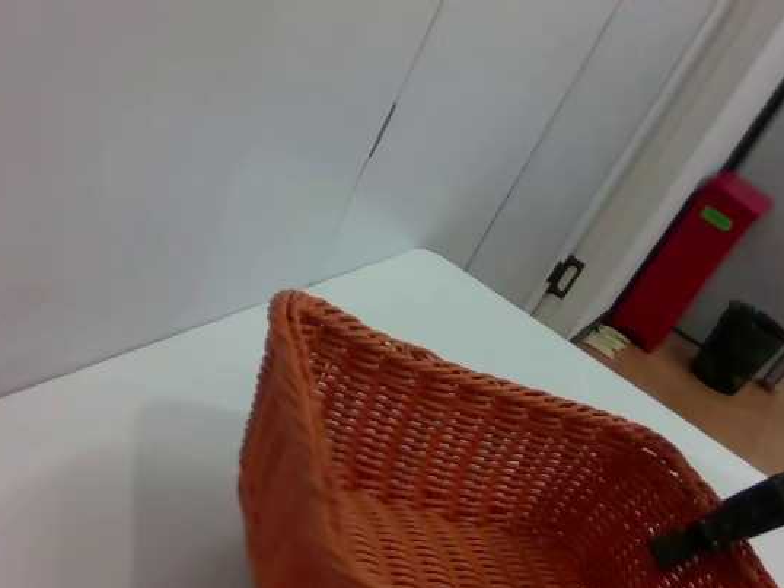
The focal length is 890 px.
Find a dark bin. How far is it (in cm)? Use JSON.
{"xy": [743, 341], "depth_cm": 311.6}
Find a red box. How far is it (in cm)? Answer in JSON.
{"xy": [697, 255], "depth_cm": 298.4}
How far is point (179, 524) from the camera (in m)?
0.451
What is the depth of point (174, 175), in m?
0.477
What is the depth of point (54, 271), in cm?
44.3
